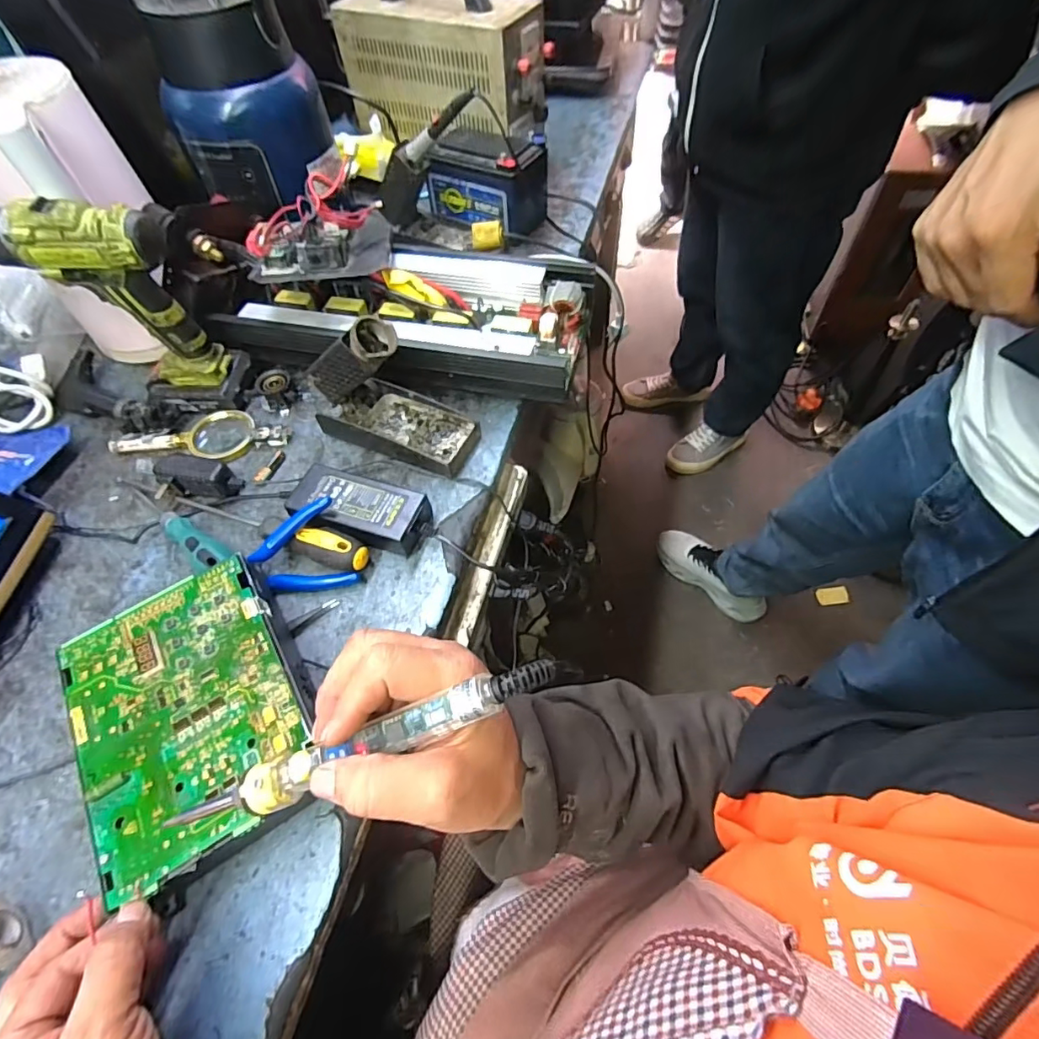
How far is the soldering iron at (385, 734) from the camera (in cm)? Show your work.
Edges: (165, 827), (556, 667)
Real size across the line of sight ≈ 21.0 cm
Size in pixels = √((556 − 165)² + (827 − 667)²) = 422 px
Focal length ≈ 530 px
Depth = focal length × real size ÷ size in pixels = 530 × 21.0 ÷ 422 = 26.4 cm
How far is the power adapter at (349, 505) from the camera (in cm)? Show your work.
Edges: (292, 490), (429, 529)
Real size across the line of sight ≈ 13.6 cm
Size in pixels = √((429 − 292)² + (529 − 490)²) = 142 px
Depth = focal length × real size ÷ size in pixels = 530 × 13.6 ÷ 142 = 50.8 cm
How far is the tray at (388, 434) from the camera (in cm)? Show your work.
Edges: (318, 412), (464, 465)
Real size across the line of sight ≈ 16.6 cm
Size in pixels = √((464 − 318)² + (465 − 412)²) = 155 px
Depth = focal length × real size ÷ size in pixels = 530 × 16.6 ÷ 155 = 56.8 cm
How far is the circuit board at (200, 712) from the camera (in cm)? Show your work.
Edges: (79, 784), (308, 674)
Real size across the line of sight ≈ 18.3 cm
Size in pixels = √((308 − 79)² + (784 − 674)²) = 254 px
Depth = focal length × real size ÷ size in pixels = 530 × 18.3 ÷ 254 = 38.2 cm
